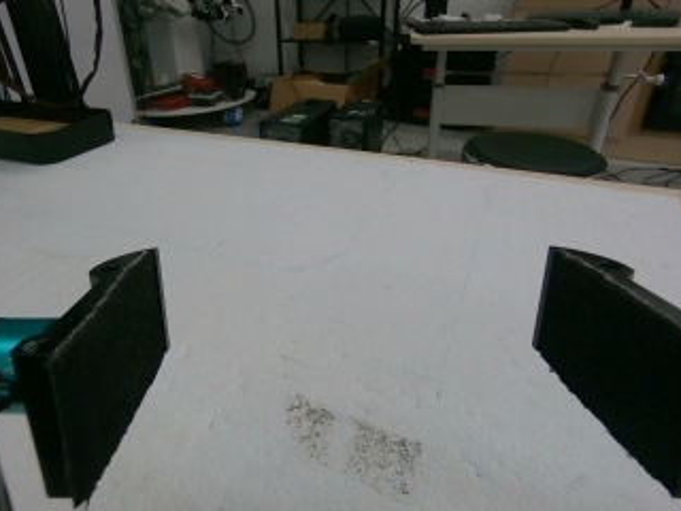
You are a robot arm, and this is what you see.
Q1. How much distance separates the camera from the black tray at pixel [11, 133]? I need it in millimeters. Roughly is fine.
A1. 401 millimetres

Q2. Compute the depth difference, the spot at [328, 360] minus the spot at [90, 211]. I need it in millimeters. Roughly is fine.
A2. -125 millimetres

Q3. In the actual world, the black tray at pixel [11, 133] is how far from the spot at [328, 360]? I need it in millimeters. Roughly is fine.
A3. 394 millimetres

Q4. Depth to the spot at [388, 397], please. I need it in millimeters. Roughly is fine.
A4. 182 millimetres

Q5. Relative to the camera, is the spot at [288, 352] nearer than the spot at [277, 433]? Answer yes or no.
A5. no

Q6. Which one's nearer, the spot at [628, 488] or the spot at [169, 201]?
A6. the spot at [628, 488]

